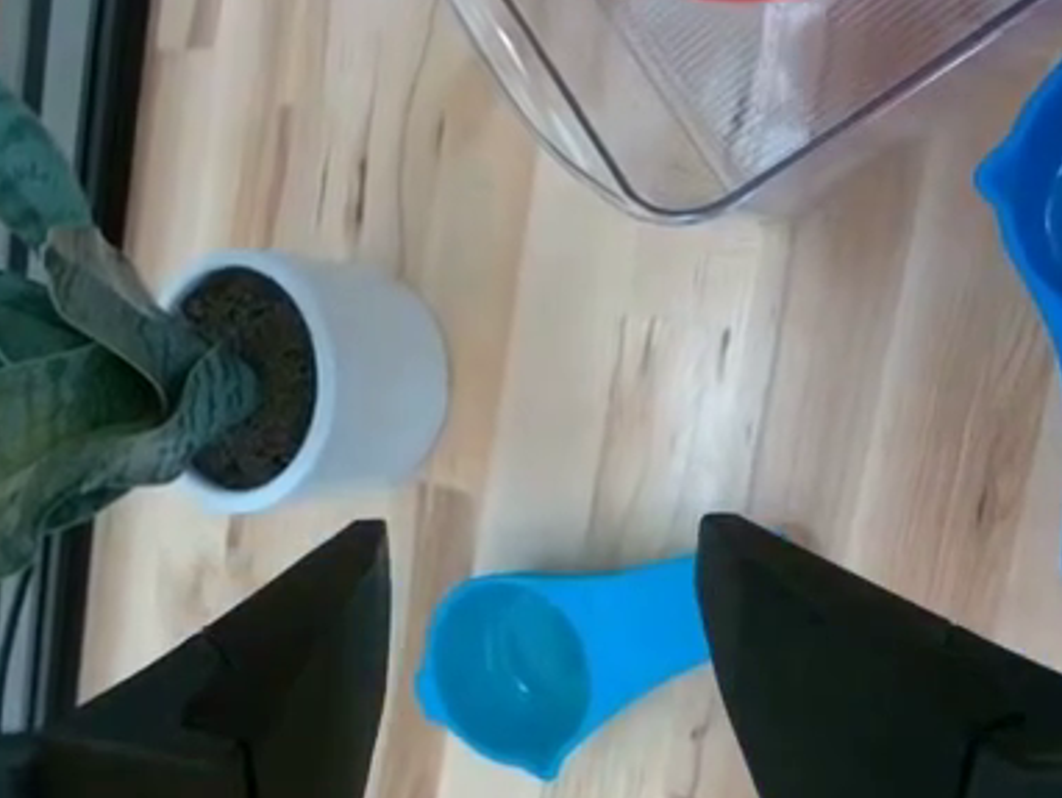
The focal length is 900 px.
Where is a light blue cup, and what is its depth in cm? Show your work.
Position in the image: (515, 677)
Opposite edges: (553, 574), (570, 754)
Size in pixels = √((570 - 553)² + (754 - 574)²) = 181 px
Physical size ≈ 6.0 cm
Depth = focal length × physical size / size in pixels = 900 × 6.0 / 181 = 29.8 cm
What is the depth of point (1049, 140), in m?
0.227
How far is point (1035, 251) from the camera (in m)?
0.229
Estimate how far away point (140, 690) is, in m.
0.065
